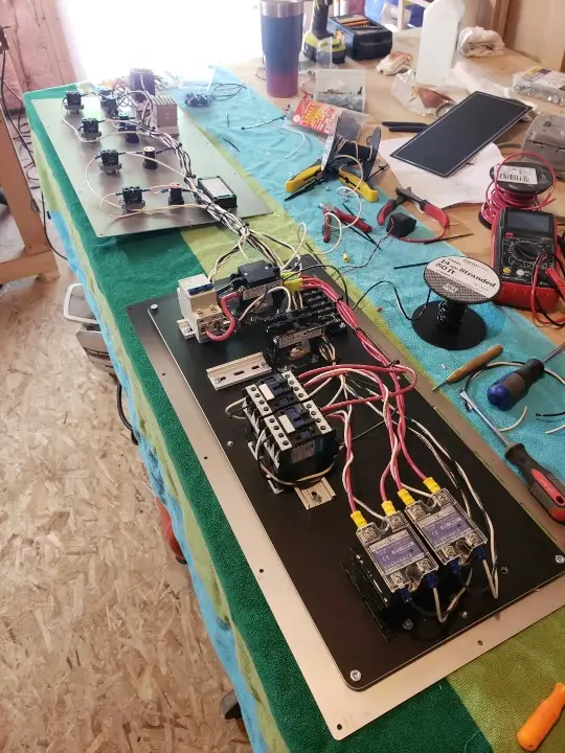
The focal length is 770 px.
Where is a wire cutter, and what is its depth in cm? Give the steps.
Location: (324, 175)
Opposite edges: (289, 179), (378, 192)
Span in the image = √((378 - 289)² + (192 - 179)²) = 90 px
Actual span ≈ 15.0 cm
Depth = focal length × actual span / span in the image = 770 × 15.0 / 90 = 128.3 cm
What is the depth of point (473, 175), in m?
1.290
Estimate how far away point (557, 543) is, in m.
0.804
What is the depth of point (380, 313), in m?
1.051
